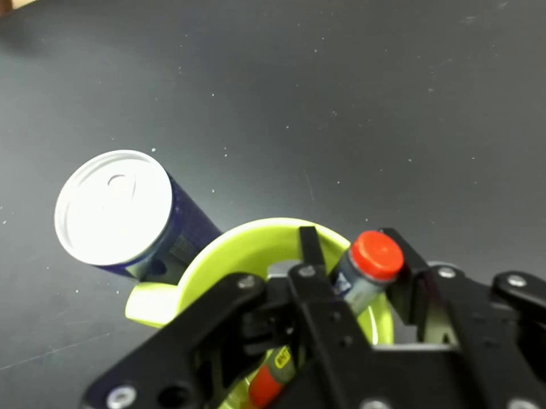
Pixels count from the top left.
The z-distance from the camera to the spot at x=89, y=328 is 26.2 cm.
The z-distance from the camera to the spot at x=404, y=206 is 25.9 cm.
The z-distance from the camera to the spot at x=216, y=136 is 30.0 cm.
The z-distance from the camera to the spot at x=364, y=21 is 31.8 cm.
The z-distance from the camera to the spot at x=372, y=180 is 26.9 cm.
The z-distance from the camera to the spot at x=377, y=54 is 30.5 cm.
